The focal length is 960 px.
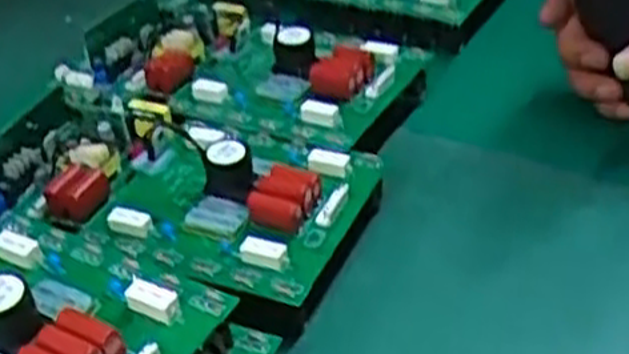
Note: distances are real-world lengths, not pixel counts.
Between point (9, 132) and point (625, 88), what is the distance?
35.7cm

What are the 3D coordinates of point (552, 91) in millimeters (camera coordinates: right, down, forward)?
(152, -55, 617)

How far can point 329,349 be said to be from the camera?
0.474 m

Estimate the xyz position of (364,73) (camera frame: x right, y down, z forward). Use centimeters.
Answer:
(3.0, -6.2, 58.4)

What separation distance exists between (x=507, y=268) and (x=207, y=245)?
6.26 inches

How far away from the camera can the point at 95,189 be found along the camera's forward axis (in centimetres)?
51.8

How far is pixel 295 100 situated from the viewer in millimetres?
573

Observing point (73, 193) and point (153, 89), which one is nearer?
point (73, 193)

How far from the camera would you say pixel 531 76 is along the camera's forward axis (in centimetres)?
60.9

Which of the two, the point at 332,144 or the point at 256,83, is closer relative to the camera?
the point at 332,144

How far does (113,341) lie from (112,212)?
139mm

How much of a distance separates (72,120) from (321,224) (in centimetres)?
17.3

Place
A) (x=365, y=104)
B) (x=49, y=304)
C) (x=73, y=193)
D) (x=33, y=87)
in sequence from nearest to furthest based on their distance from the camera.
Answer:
(x=49, y=304) < (x=73, y=193) < (x=365, y=104) < (x=33, y=87)

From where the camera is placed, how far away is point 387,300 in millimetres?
499

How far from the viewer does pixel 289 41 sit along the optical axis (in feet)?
1.915

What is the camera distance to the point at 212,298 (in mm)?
399

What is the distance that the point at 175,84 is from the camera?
0.617 metres

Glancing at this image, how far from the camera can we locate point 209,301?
15.71 inches

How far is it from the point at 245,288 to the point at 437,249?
11.8 cm

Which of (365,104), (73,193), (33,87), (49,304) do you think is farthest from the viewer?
(33,87)

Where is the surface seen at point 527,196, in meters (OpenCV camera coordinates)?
(0.124, 0.011, 0.562)

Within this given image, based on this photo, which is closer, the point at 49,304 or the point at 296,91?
the point at 49,304

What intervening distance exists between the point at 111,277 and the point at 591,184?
293 mm
